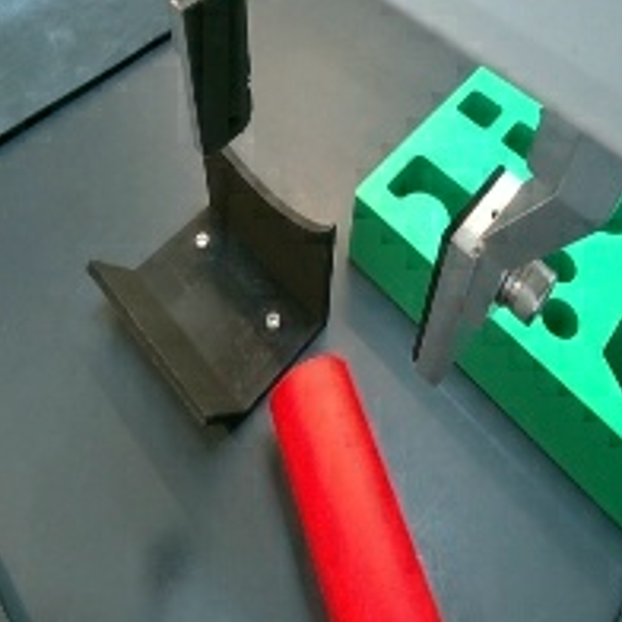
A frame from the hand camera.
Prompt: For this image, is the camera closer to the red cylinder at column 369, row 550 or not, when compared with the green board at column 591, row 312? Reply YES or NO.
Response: YES

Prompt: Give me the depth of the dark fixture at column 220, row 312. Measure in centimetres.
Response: It's 34 cm away.

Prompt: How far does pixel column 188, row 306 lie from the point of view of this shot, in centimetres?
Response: Maybe 34 cm.

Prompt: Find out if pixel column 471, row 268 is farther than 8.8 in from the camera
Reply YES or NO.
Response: NO

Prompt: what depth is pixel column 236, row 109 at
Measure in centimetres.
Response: Approximately 18 cm.

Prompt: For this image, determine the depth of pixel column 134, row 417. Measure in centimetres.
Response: I'd say 31 cm.

